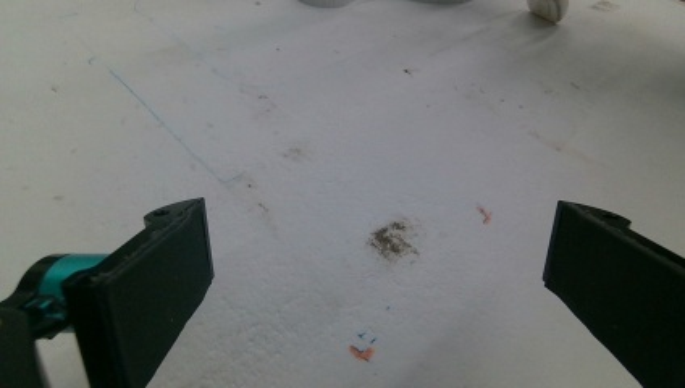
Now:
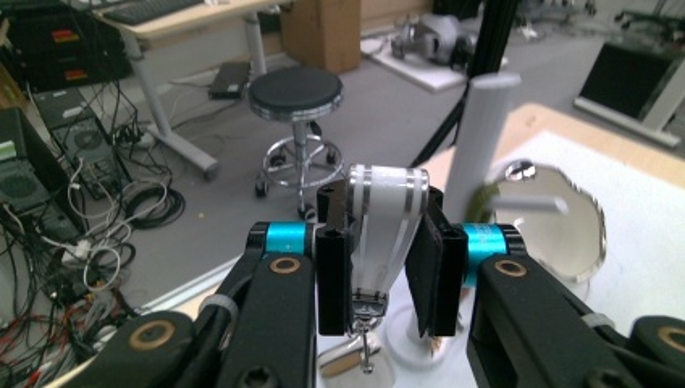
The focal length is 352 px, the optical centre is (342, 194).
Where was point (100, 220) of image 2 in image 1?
out of view
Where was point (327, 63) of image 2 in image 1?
out of view
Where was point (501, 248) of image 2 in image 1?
on the gripper
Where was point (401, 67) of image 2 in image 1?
out of view
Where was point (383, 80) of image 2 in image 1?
out of view
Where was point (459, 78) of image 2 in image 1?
out of view
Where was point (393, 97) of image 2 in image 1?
out of view
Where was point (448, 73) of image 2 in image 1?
out of view
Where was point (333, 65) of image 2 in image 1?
out of view
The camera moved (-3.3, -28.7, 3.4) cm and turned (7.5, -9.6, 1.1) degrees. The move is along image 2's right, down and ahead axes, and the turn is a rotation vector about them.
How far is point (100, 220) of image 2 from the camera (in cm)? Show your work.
In image 1: out of view, so can't triangulate
Depth by eye: about 129.2 cm
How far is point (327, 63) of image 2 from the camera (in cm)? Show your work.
In image 1: out of view, so can't triangulate
Depth by eye: about 216.8 cm
